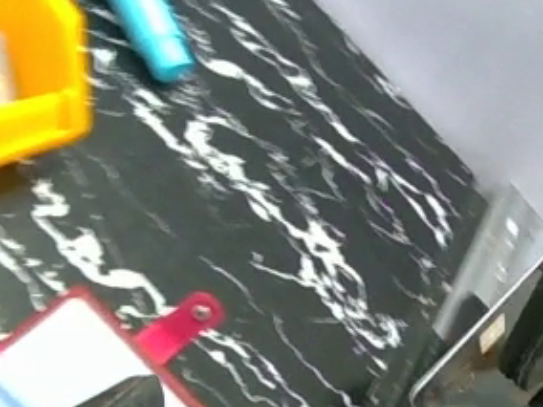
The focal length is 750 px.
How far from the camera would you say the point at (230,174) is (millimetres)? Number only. 544
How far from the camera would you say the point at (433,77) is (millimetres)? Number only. 743
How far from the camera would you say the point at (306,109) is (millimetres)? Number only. 636
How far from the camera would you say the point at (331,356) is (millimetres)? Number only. 504
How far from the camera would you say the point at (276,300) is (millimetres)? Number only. 503
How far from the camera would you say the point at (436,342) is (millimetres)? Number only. 577
